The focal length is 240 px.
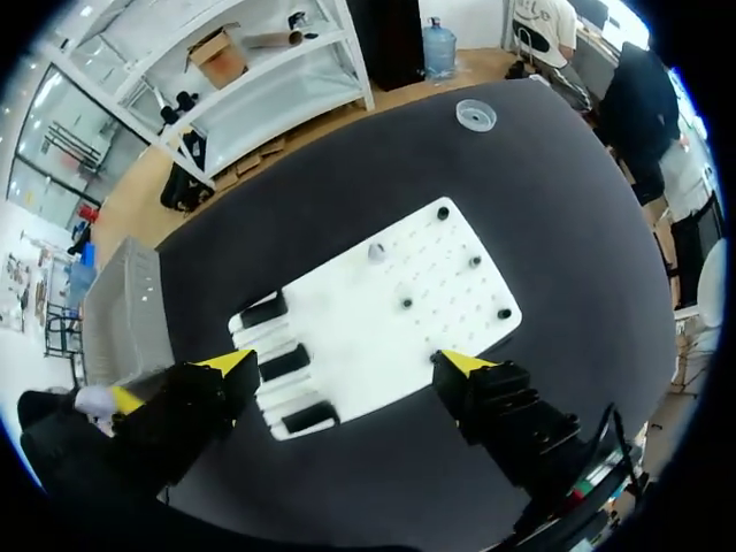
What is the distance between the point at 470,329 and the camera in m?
0.212

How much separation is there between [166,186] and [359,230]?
1.922 meters

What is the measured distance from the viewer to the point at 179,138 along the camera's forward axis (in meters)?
1.072

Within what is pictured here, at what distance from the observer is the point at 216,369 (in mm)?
70

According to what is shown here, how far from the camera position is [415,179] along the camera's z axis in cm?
26.9

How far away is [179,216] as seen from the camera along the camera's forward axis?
1.422 metres

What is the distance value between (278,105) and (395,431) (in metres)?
1.685

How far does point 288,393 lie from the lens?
0.233 metres

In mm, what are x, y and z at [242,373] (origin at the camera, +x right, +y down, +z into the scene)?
(-43, 41, 81)

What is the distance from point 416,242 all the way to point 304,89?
155.7cm

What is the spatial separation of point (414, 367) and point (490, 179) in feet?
0.762

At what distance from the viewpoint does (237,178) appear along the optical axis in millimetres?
1327

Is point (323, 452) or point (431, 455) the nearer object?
point (431, 455)

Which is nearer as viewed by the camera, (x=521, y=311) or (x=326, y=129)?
(x=521, y=311)

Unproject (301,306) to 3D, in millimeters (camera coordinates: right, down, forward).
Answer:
(-55, 41, 254)

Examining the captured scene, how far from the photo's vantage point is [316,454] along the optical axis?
212 mm

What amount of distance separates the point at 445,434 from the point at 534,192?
29.8 cm

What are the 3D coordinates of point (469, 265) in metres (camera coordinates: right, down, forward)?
(0.117, -0.003, 0.227)

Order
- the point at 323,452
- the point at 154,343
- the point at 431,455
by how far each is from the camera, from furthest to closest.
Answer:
the point at 154,343, the point at 323,452, the point at 431,455

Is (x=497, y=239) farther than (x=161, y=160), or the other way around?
(x=161, y=160)

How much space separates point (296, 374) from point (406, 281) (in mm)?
151

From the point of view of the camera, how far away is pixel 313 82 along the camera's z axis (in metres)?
1.242

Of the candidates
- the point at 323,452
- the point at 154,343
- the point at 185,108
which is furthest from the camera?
the point at 185,108
